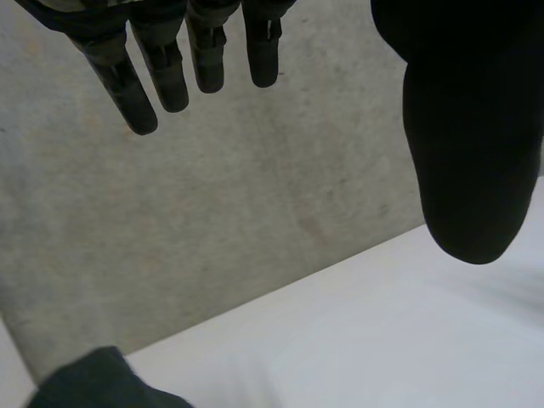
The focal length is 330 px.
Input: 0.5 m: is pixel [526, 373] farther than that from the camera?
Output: no
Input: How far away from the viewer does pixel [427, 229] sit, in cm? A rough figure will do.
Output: Somewhere near 75 cm.
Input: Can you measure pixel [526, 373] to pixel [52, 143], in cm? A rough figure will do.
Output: approx 75 cm
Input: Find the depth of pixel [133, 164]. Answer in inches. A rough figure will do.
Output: I'd estimate 25 in.
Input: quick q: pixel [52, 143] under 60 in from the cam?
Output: yes
